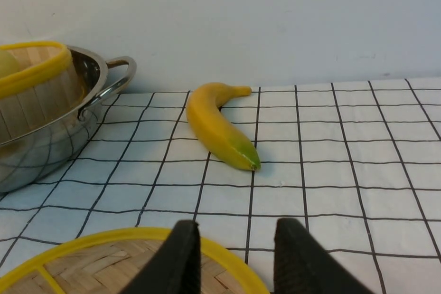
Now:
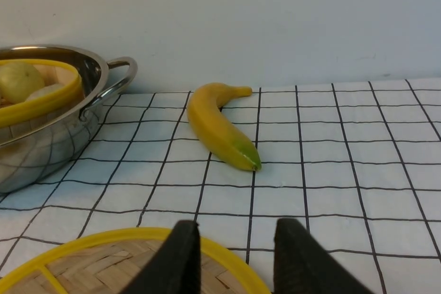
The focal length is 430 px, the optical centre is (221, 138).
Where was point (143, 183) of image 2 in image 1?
[142, 182]
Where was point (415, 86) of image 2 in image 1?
[414, 85]
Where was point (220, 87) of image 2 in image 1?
[220, 86]
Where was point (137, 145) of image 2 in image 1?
[136, 145]
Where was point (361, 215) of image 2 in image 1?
[360, 215]
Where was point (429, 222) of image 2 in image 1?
[429, 222]
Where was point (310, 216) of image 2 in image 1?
[309, 216]
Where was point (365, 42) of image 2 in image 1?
[364, 41]
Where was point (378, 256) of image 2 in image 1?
[377, 256]
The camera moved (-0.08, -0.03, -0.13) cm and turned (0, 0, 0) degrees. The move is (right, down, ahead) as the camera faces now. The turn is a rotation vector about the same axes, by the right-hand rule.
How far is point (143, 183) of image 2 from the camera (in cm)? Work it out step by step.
Same point in image 1: (142, 182)
Lens distortion: small
Corrected for the turn = (142, 182) rotated by (0, 0, 0) degrees = (142, 182)
Parallax in x = 142 - 143 = -1 px, too small to triangulate
Estimated depth: about 42.7 cm
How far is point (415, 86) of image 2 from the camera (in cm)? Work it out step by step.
Same point in image 1: (414, 85)
Lens distortion: small
Corrected for the turn = (414, 85) rotated by (0, 0, 0) degrees = (414, 85)
Parallax in x = 414 - 415 = -1 px, too small to triangulate
Estimated depth: about 55.9 cm
